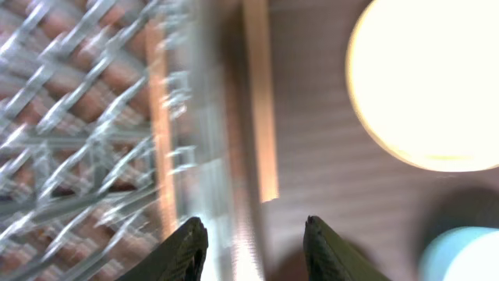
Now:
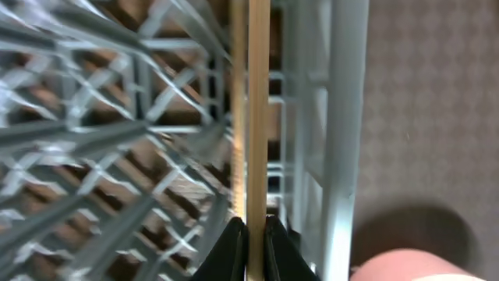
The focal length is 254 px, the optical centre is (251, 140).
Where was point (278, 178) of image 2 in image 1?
hidden
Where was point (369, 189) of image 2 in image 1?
[278, 231]
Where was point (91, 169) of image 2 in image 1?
[54, 238]
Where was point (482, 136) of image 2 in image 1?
[357, 179]
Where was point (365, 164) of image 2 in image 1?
[271, 211]
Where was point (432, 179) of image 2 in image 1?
[327, 217]
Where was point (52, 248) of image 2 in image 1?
out of view
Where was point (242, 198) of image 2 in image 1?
hidden
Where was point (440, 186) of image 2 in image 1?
[336, 223]
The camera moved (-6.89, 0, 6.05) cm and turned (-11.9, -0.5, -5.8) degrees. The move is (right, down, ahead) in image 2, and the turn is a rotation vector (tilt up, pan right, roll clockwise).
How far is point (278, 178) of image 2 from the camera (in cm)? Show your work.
Match in image 1: hidden, so can't triangulate
Depth by eye ≈ 17.8 cm
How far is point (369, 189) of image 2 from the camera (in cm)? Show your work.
Match in image 1: (278, 231)
Lens distortion: small
Corrected for the turn = (278, 231) rotated by (11.9, 0.5, 5.8) degrees = (273, 177)
Parallax in x = 273 - 369 = -96 px
Pixels from centre = 273 - 251 = 22 px
Depth = (focal length · move right - pixels from centre · move ahead) / parallax = (254 · (-6.89) - 22 · 6.05) / (-96) = (-1750.06 - 133.1) / (-96) = -1883.16 / (-96) = 19.6 cm
